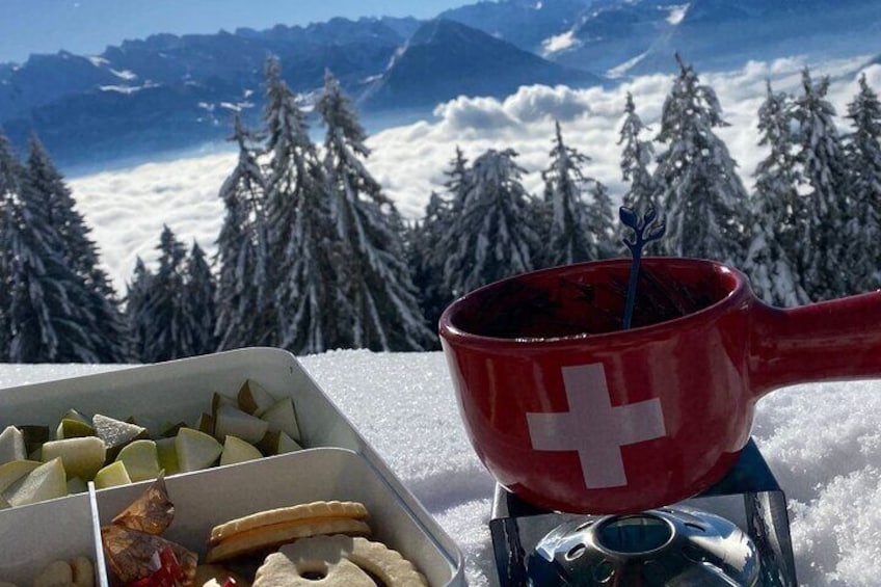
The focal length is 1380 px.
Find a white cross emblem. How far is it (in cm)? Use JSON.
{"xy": [595, 426], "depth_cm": 46.2}
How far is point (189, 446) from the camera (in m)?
0.591
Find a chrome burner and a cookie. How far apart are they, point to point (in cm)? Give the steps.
Chrome burner: at (645, 553), depth ≈ 51.3 cm
Cookie: at (337, 564), depth ≈ 47.9 cm
Gap in the image plane ≈ 11.2 cm
Depth gap = 51.3 - 47.9 = 3.4 cm
Distance = sqrt(gap in the image plane^2 + depth gap^2) = sqrt(11.2^2 + 3.4^2) = 11.7 cm
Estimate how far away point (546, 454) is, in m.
0.474
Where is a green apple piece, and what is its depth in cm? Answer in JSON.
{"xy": [77, 455], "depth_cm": 58.3}
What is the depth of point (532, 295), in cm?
53.8
